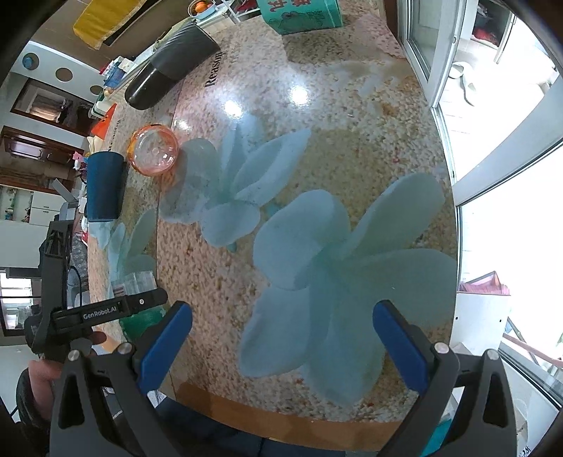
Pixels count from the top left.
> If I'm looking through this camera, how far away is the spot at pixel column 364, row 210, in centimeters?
16.6cm from the camera.
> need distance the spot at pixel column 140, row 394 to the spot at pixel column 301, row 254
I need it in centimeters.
Roughly 15.6cm in a straight line.
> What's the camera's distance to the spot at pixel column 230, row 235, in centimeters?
20.7cm.
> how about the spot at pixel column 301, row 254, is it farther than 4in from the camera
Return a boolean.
true
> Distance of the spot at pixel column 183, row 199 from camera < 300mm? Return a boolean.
true
